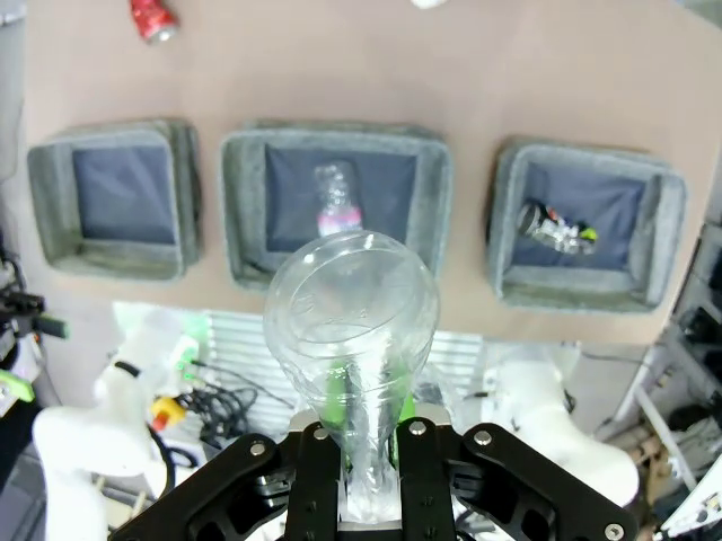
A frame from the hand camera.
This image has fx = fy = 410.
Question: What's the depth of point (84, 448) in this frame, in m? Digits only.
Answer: 0.524

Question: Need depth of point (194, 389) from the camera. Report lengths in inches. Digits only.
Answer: 35.5

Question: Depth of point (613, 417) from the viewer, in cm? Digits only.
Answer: 189.7

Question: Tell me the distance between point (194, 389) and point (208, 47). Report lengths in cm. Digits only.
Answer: 73.7

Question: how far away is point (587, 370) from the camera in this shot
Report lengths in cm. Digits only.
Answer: 176.5

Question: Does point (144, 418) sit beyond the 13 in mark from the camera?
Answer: Yes.

